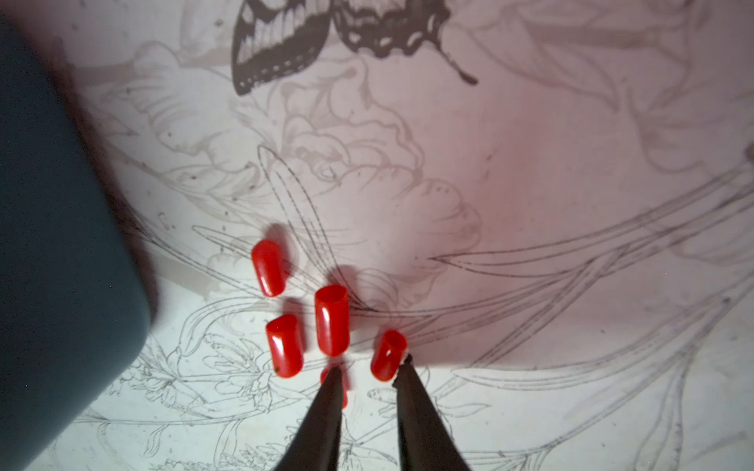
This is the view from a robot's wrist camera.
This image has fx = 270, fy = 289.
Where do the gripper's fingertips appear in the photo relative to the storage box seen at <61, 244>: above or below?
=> Below.
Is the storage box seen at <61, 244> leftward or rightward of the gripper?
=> Left.
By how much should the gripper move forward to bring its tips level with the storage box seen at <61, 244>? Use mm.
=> 6mm.
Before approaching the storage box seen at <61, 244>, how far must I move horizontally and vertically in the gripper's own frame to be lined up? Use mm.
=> 94mm to the left; 49mm up.
